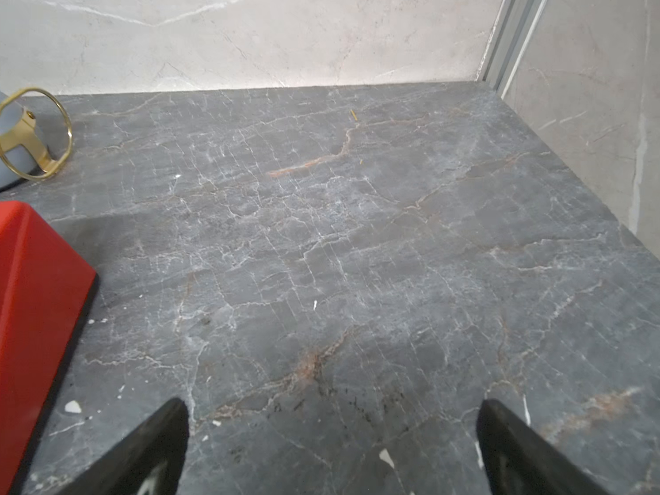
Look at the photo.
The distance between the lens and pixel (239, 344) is 17.8 centimetres.
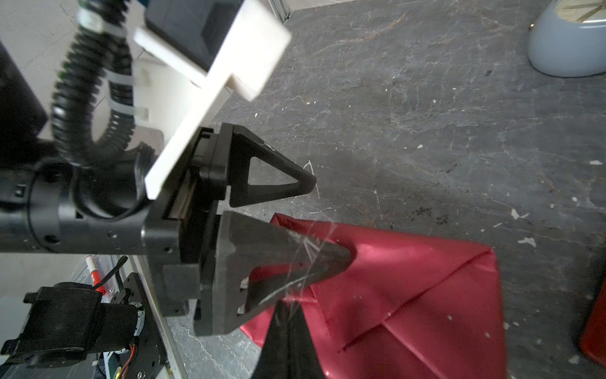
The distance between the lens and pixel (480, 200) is 21.8 centimetres.
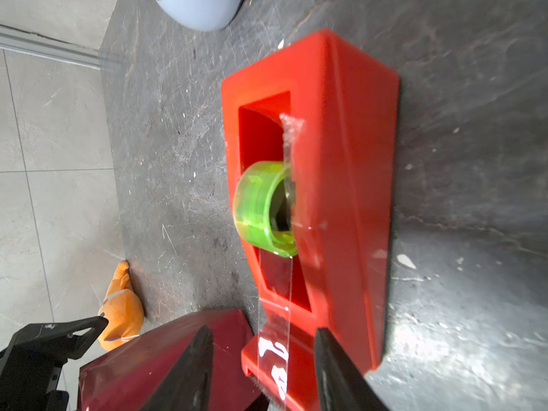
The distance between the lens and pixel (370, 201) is 10.2 centimetres.
